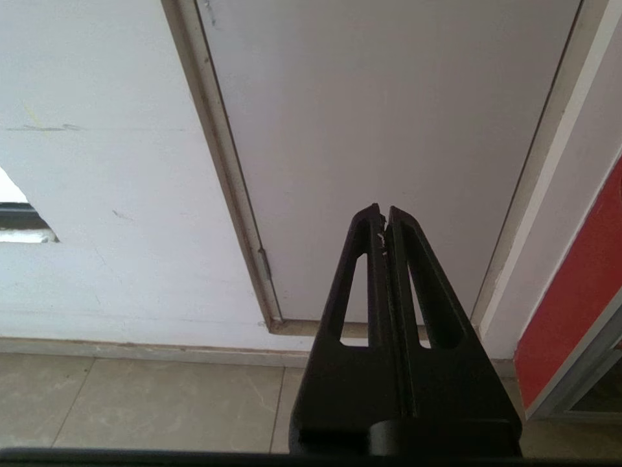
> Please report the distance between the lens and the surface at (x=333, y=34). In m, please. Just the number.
0.572
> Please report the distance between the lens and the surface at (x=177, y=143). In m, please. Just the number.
0.705
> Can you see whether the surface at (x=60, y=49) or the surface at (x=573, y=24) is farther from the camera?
surface at (x=60, y=49)
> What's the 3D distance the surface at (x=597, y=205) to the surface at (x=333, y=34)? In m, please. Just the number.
0.504
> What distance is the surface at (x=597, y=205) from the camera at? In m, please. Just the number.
0.660
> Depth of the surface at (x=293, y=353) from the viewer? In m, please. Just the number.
1.194
